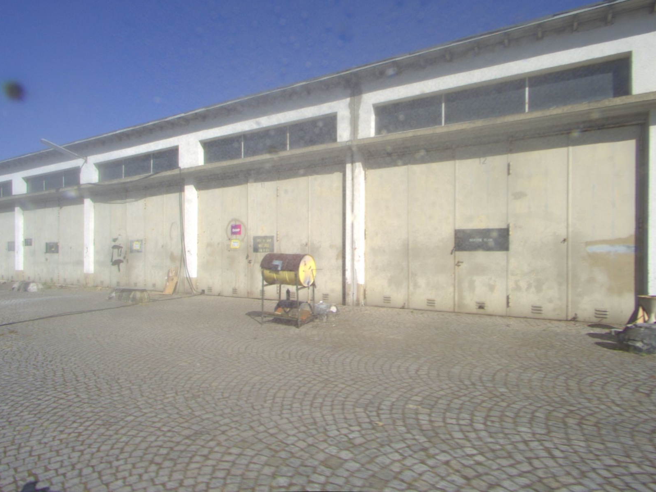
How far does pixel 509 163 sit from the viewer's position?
27.8 ft

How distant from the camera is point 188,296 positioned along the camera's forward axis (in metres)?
12.4

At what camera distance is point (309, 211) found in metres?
10.9

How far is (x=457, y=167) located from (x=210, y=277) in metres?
8.10

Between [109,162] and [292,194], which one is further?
[109,162]

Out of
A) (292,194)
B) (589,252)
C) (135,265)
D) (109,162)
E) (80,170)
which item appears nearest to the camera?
(589,252)

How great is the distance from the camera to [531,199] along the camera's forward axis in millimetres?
8249

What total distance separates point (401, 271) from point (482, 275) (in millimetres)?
1823

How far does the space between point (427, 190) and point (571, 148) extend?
9.34 ft

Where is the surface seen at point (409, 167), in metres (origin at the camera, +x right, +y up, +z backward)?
(1.91, 1.78, -9.56)

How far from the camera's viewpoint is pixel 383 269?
32.1ft

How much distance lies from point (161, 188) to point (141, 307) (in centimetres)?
535

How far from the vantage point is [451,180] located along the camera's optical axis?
905 centimetres

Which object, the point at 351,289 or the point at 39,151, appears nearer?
the point at 351,289

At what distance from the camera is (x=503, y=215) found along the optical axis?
335 inches

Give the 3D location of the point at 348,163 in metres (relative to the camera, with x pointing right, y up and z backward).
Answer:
(0.52, 2.00, -10.21)

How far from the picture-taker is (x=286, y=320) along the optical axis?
26.3ft

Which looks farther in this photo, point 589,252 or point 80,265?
point 80,265

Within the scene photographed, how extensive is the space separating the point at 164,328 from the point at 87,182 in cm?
1172

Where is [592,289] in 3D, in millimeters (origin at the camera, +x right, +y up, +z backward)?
(4995, -783, -7693)

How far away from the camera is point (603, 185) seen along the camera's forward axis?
7.67m

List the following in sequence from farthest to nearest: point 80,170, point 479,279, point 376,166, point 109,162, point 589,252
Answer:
point 80,170 > point 109,162 > point 376,166 > point 479,279 > point 589,252

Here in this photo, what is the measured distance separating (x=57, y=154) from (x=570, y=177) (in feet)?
63.0
